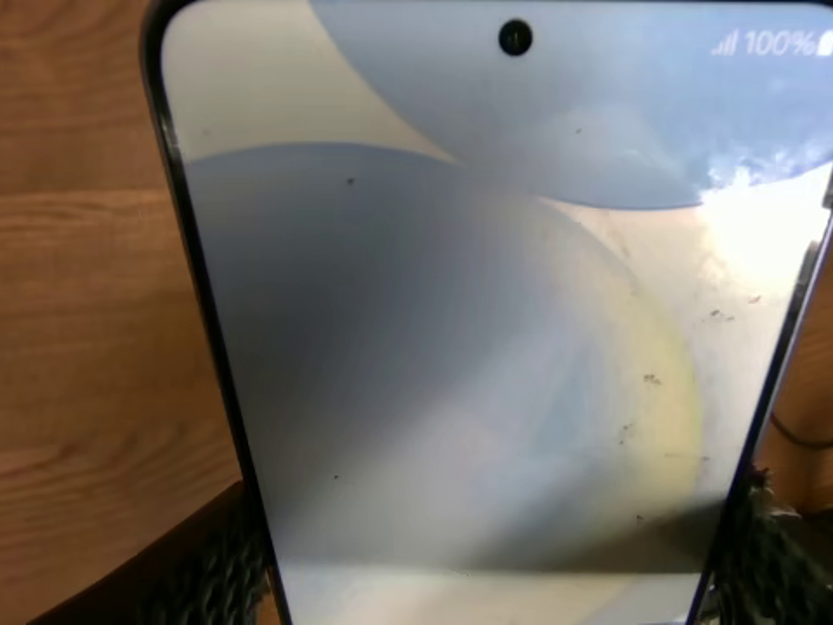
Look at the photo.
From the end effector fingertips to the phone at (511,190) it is 5.7 cm.
